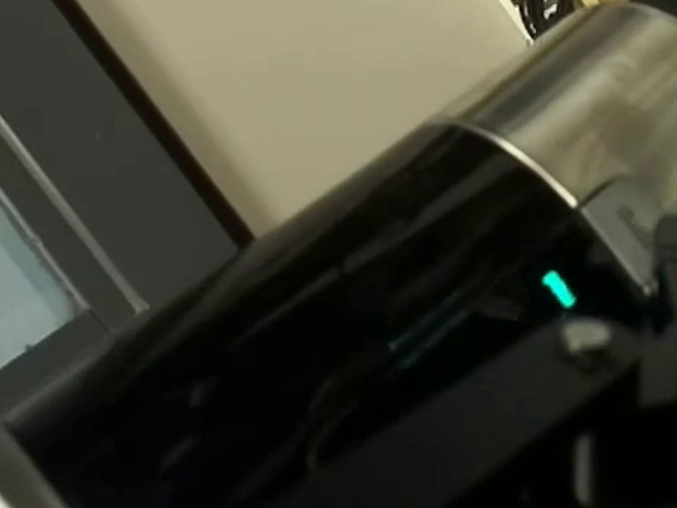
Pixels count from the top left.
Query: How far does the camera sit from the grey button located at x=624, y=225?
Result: 0.170 m.
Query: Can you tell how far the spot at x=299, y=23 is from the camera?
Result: 0.590 m.
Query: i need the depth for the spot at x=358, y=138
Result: 0.588 m.
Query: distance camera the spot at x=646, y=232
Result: 0.169 m.
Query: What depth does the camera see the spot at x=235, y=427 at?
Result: 0.161 m.
